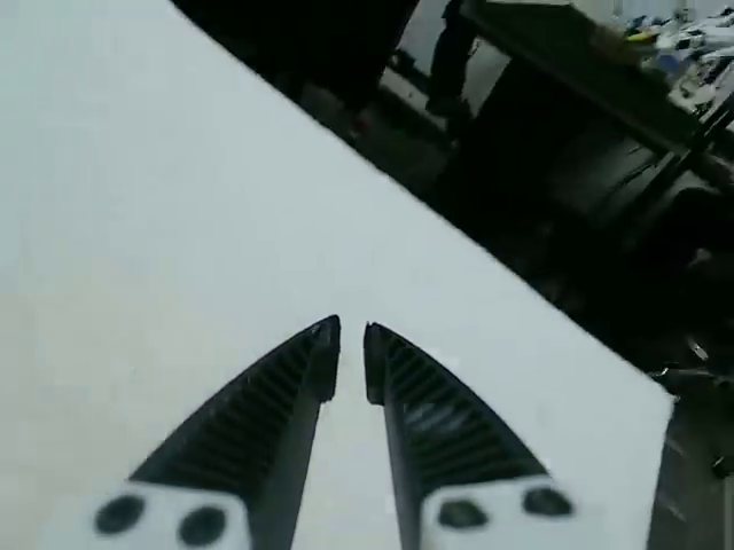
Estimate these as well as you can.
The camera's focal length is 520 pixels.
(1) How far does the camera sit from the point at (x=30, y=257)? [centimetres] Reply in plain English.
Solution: The range from the camera to the point at (x=30, y=257) is 24.6 cm.
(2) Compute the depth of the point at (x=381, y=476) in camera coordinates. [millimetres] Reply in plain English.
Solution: The camera sees the point at (x=381, y=476) at a depth of 248 mm.
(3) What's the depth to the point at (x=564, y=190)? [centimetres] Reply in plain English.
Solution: Seen from the camera, the point at (x=564, y=190) lies at a depth of 215.3 cm.
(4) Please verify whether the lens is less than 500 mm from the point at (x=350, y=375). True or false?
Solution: true
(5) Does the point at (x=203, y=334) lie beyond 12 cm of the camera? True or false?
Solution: true
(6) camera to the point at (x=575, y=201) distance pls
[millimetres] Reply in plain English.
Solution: The camera is separated from the point at (x=575, y=201) by 2146 mm.
